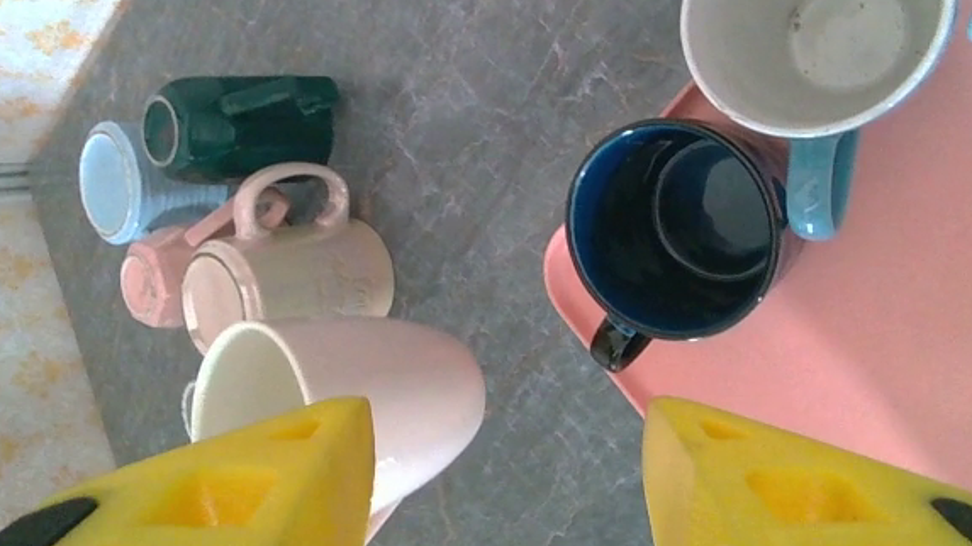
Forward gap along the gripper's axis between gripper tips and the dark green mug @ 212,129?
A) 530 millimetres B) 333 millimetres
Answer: B
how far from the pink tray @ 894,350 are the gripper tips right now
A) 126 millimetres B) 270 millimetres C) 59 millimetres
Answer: B
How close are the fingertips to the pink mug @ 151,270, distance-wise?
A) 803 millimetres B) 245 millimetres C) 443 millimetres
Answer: C
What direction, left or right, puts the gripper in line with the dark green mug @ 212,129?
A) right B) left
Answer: B
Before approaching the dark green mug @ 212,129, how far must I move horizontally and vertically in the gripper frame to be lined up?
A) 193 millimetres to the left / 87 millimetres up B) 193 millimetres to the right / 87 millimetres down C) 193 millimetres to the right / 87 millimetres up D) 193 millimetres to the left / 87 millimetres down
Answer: D
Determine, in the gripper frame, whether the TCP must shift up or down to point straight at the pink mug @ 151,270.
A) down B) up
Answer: A
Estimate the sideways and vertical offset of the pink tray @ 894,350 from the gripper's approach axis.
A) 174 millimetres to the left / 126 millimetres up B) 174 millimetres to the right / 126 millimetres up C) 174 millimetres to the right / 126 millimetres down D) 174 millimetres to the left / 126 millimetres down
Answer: C
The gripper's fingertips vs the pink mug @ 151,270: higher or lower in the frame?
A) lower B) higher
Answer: A
